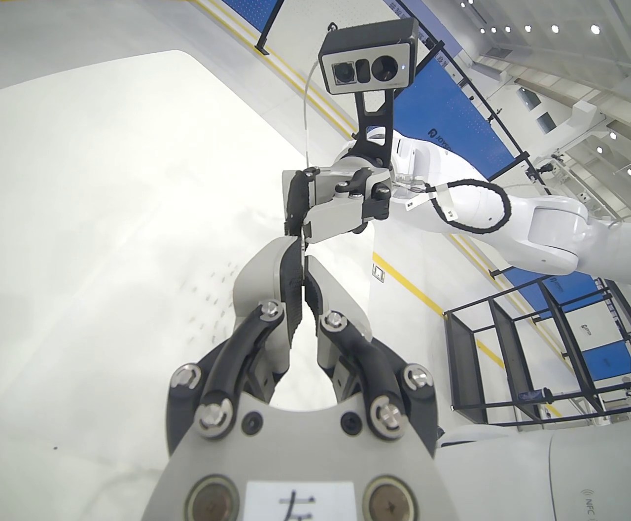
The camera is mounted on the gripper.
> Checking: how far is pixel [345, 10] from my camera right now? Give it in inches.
80.0 in.
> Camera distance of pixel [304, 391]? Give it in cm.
29.6 cm.
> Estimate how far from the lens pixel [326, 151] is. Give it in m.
2.290 m.
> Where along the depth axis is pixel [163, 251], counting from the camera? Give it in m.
0.261 m.
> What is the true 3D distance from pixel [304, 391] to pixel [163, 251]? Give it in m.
0.239 m.
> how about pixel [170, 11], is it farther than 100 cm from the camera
Yes.
